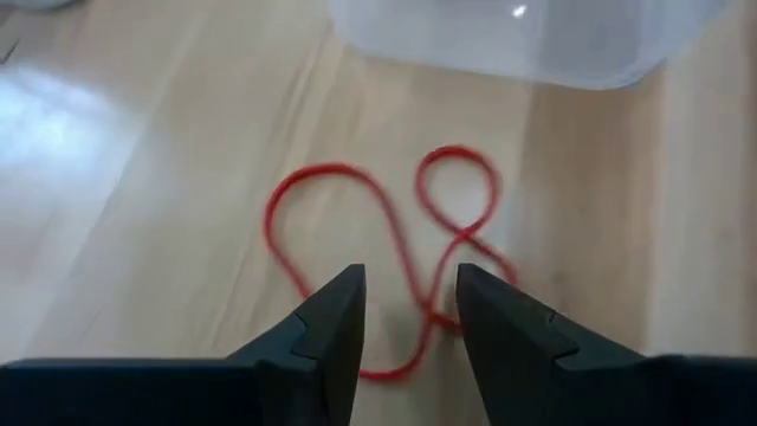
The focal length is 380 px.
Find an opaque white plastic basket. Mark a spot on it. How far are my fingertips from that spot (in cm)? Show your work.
Where the fingertips would meet: pixel (416, 283), depth ≈ 11.0 cm
Opaque white plastic basket: pixel (580, 43), depth ≈ 14.2 cm
Ahead = object depth - fingertip depth = 14.2 - 11.0 = 3.2 cm
Right of the fingertips ≈ 6.4 cm
Down from the fingertips ≈ -8.4 cm
Total distance = √(ahead² + right² + down²) = √(3.2² + 6.4² + (-8.4)²) = 11.0 cm
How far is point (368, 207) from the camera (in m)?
0.126
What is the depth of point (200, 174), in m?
0.134
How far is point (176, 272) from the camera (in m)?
0.122
